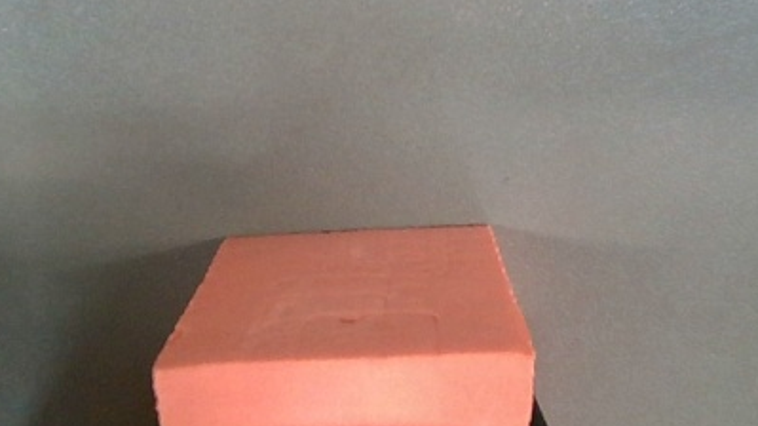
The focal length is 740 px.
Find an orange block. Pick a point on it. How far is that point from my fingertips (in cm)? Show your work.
Where the fingertips would meet: at (358, 404), depth: about 16.4 cm
Orange block: at (346, 371), depth: about 11.5 cm
Forward = object depth - fingertip depth = 11.5 - 16.4 = -4.9 cm
Right of the fingertips: about 0.1 cm
Down from the fingertips: about -2.3 cm
Total distance = sqrt(forward^2 + right^2 + down^2) = sqrt((-4.9)^2 + 0.1^2 + (-2.3)^2) = 5.4 cm
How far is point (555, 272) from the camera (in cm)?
17.6
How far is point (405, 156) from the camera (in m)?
0.17
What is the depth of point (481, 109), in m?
0.17
